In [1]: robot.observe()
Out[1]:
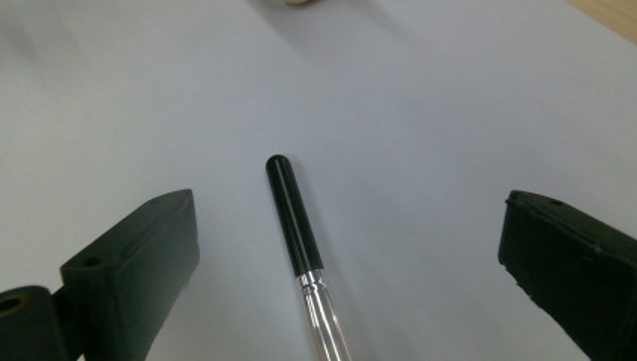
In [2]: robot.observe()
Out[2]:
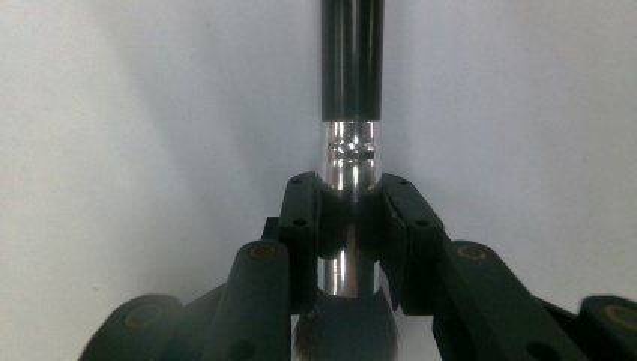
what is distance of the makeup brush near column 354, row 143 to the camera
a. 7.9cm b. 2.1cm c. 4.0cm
a
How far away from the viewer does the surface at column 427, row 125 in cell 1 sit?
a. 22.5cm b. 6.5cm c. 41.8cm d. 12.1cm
a
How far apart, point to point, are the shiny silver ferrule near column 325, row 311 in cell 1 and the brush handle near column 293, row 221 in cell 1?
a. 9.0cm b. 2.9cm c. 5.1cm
c
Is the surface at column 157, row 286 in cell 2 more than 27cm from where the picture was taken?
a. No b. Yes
a
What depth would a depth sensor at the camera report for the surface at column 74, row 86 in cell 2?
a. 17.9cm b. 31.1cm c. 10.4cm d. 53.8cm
c
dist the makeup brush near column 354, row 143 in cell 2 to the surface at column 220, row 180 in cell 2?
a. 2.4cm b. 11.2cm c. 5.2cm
c
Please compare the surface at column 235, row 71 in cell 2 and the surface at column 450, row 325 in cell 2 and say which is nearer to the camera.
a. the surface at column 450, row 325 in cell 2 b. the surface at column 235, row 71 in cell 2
a
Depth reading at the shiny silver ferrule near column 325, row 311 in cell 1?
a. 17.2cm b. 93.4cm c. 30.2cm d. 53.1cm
a
